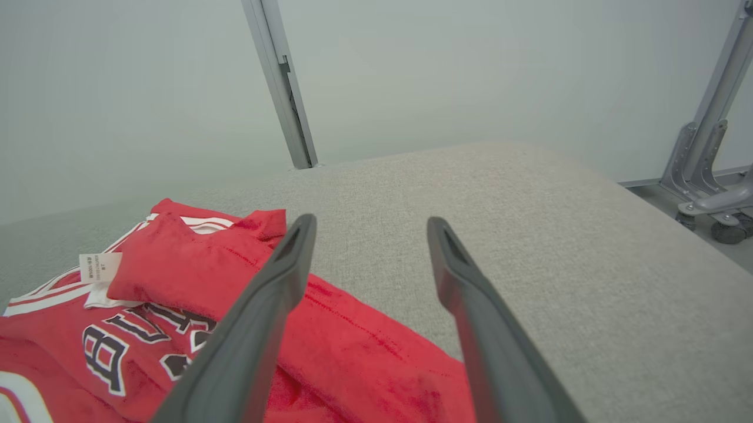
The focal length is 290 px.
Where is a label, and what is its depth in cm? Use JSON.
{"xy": [97, 265], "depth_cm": 22.5}
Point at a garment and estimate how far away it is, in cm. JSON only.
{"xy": [362, 372], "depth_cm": 15.3}
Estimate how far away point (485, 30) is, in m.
0.579
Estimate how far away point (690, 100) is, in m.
0.660
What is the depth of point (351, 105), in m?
0.651
